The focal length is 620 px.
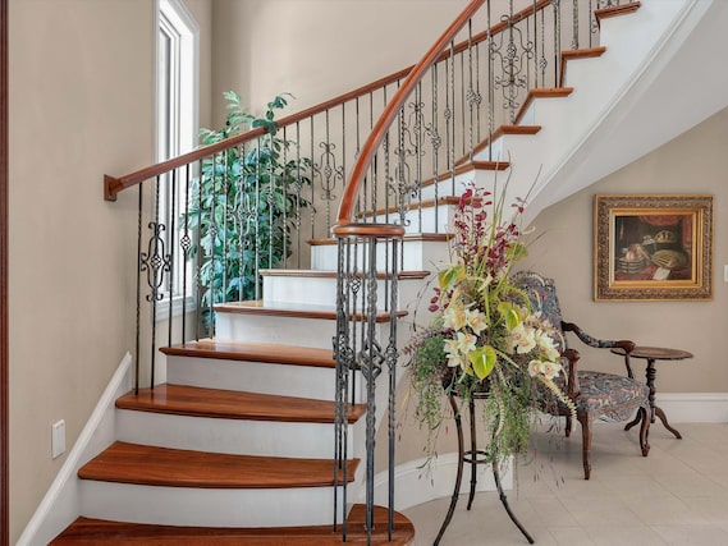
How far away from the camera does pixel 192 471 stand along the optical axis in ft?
7.85

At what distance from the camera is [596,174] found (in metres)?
4.42

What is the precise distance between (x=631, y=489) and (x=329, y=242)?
228 cm

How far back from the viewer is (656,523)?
10.1 ft

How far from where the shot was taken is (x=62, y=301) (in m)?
2.37

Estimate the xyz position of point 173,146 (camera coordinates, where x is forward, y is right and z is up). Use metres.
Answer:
(4.36, -1.34, 0.89)

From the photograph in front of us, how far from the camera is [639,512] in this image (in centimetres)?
321

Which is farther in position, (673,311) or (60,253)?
(673,311)

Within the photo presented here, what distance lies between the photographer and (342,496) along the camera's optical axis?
229 centimetres

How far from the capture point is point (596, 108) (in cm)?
320

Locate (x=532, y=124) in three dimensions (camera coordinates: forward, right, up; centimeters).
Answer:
(330, 90, 79)

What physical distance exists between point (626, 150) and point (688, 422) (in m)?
2.34

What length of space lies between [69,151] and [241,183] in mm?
1485

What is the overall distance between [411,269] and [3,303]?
1.81 m

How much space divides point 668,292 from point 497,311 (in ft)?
10.1

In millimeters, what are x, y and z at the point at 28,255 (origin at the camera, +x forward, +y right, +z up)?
(2147, -1159, 62)

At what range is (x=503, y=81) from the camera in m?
4.73

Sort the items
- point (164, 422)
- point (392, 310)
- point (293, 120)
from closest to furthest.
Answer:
point (392, 310) → point (164, 422) → point (293, 120)

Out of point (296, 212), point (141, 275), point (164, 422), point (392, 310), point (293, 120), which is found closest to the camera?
point (392, 310)

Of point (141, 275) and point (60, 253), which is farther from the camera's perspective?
point (141, 275)

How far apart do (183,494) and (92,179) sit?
1351 millimetres

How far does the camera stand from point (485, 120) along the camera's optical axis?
4938mm
